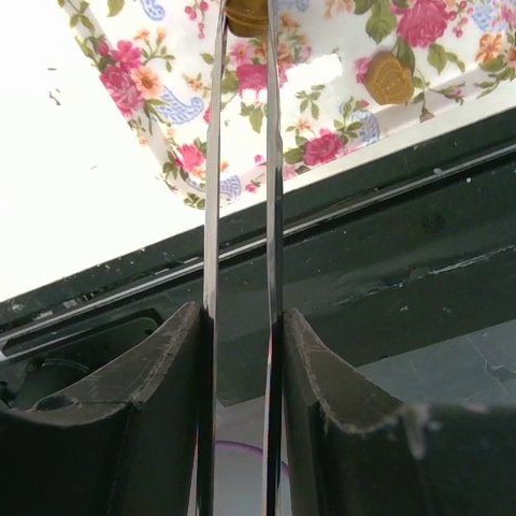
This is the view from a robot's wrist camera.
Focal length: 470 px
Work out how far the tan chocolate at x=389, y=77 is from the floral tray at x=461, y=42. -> 1.8 inches.
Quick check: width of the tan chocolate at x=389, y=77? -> 1.1 inches.
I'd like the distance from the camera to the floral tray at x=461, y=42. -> 9.8 inches.
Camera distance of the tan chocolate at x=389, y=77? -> 9.6 inches.
